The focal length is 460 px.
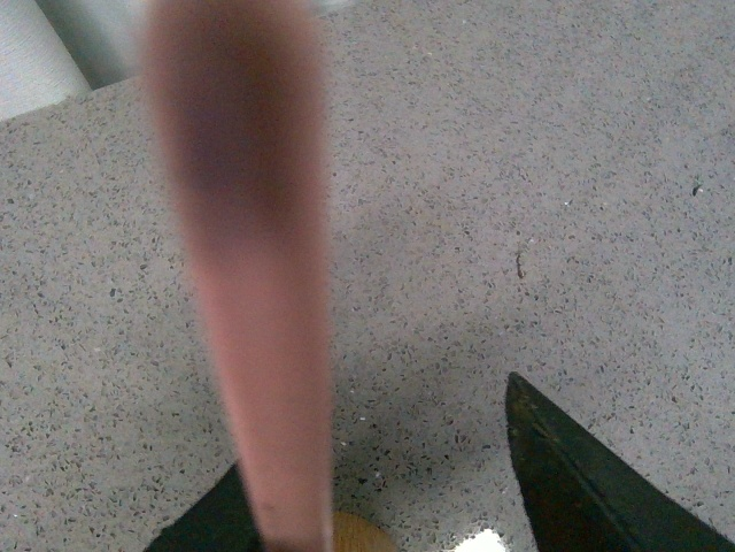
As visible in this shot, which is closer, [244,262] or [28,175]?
[244,262]

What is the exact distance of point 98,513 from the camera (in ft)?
0.642

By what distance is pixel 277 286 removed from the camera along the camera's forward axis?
9.7 cm

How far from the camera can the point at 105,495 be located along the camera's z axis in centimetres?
19.8

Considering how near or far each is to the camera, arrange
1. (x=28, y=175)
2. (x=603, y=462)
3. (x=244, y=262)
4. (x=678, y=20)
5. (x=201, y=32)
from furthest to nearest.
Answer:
(x=678, y=20) → (x=28, y=175) → (x=201, y=32) → (x=244, y=262) → (x=603, y=462)

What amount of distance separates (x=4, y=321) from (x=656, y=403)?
1.068 ft

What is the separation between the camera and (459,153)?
10.79 inches

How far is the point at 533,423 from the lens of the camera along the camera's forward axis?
83 mm

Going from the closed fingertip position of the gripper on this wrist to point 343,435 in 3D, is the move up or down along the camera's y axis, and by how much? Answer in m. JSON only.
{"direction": "down", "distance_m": 0.049}

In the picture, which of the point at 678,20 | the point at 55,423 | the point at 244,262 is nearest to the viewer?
the point at 244,262

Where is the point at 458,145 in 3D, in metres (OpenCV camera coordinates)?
(0.055, -0.082, 0.276)

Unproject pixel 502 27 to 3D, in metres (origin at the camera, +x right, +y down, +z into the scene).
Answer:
(0.093, -0.177, 0.315)

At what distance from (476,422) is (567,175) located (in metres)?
0.157

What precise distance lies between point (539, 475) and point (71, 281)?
0.240 metres

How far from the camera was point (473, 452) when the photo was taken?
0.213 meters

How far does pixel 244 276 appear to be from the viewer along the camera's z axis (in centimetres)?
9.3

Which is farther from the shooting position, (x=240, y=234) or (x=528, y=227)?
(x=528, y=227)

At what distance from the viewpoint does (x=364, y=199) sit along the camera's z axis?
260 millimetres

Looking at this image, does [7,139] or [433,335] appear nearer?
[433,335]

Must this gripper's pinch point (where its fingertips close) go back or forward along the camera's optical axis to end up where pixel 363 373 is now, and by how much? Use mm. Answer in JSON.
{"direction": "forward", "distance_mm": 124}

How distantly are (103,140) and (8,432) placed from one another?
162 millimetres

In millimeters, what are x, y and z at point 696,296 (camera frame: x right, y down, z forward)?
(179, 8, 247)

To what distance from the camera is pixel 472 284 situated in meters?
0.244

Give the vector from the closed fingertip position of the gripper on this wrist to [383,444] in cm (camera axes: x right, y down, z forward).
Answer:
(-0.1, 5.3, 11.2)

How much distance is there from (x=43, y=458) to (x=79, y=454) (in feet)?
0.052

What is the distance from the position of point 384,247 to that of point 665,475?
0.574ft

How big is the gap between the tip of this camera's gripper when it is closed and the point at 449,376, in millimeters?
132
